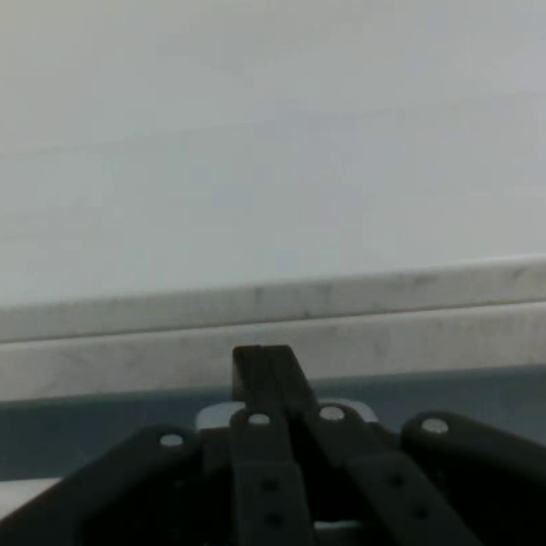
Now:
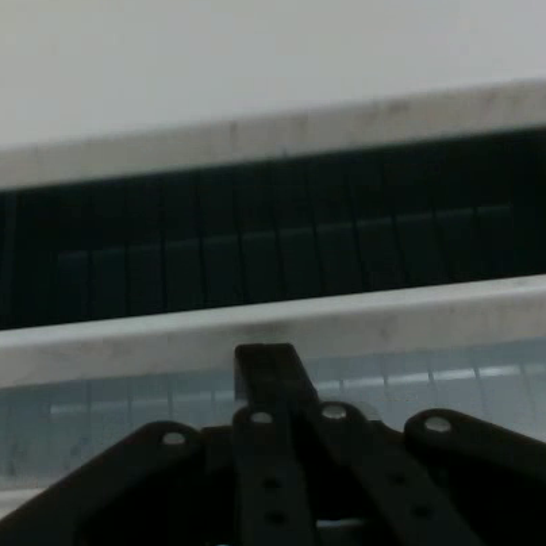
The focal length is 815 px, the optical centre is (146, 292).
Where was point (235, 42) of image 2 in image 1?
[259, 202]
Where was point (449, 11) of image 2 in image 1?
[472, 180]
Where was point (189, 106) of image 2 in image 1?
[214, 269]
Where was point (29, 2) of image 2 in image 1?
[54, 147]
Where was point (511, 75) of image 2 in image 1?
[536, 253]
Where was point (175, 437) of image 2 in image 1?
on the gripper
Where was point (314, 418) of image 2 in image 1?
on the gripper
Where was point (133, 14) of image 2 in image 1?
[157, 166]
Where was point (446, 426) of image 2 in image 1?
on the gripper
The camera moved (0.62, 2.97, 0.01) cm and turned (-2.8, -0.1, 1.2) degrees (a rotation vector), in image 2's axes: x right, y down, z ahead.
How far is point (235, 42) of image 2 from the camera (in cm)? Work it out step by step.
Match in image 1: (259, 202)
Lens distortion: small
Corrected for the turn = (259, 202) rotated by (2.8, 0.1, -1.2) degrees = (259, 159)
Parallax in y = 159 - 42 = 117 px
Pixels from centre = 159 - 292 = -133 px
Depth = (focal length × move down - pixels from centre × move ahead) / parallax = (815 × 2.97 - (-133) × 0.01) / 117 = (2420.55 - (-1.33)) / 117 = 2421.88 / 117 = 20.7 cm
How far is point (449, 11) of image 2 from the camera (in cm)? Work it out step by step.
Match in image 1: (472, 180)
Lens distortion: small
Corrected for the turn = (472, 180) rotated by (2.8, 0.1, -1.2) degrees = (473, 132)
Parallax in y = 132 - 11 = 121 px
Pixels from centre = 132 - 292 = -160 px
Depth = (focal length × move down - pixels from centre × move ahead) / parallax = (815 × 2.97 - (-160) × 0.01) / 121 = (2420.55 - (-1.6)) / 121 = 2422.15 / 121 = 20.0 cm
